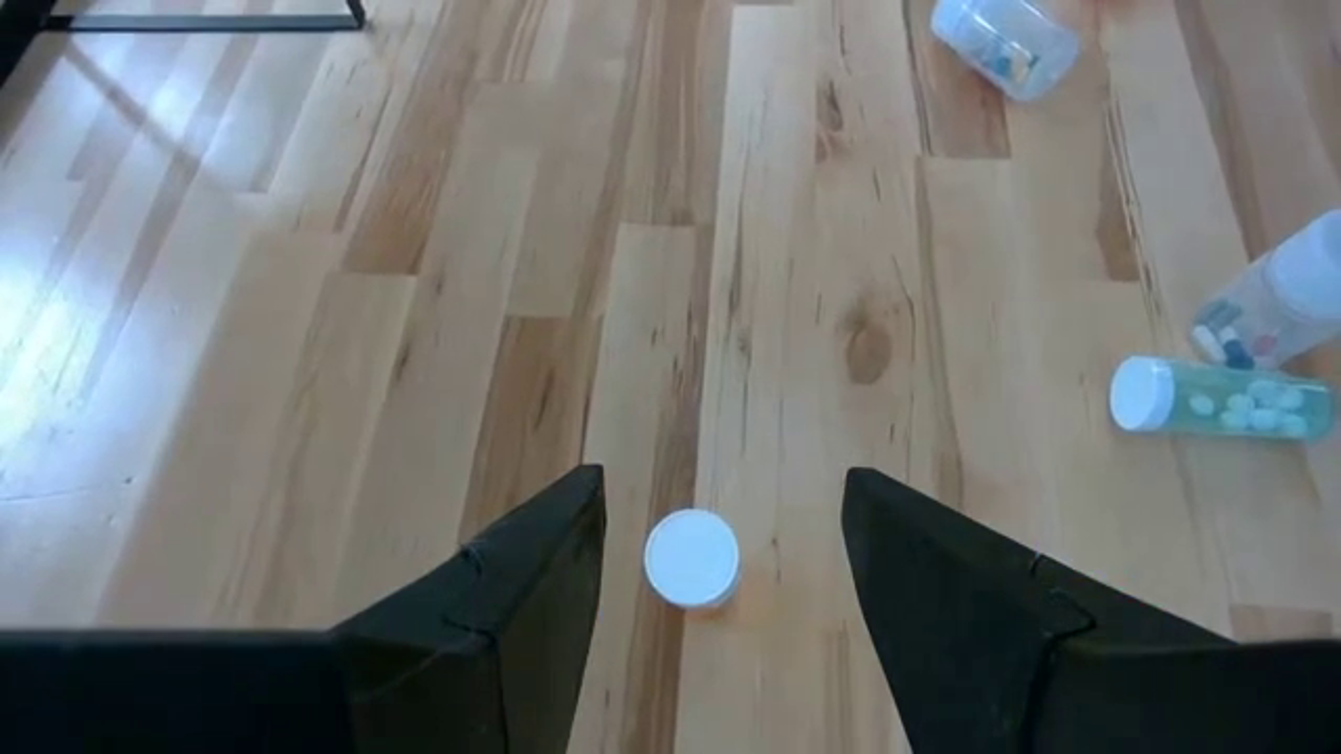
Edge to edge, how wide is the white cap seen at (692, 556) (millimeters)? ~26 millimeters
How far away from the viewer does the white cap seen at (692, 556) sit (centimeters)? ~18.5 centimeters
